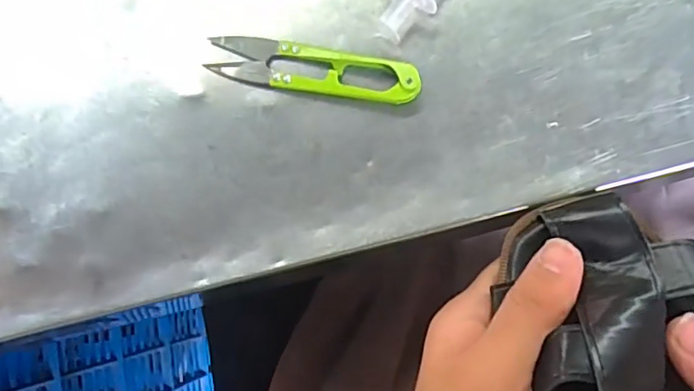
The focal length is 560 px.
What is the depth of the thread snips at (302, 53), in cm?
25.9
